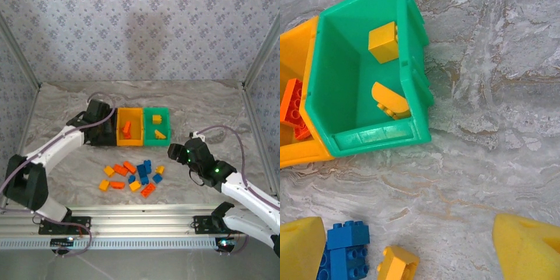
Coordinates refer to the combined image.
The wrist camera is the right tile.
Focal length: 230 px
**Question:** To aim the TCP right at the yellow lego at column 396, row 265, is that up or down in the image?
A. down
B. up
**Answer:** A

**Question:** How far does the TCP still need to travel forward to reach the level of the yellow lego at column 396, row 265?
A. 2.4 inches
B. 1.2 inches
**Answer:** A

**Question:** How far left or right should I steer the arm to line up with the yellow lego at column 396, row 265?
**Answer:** 0.3 inches to the left

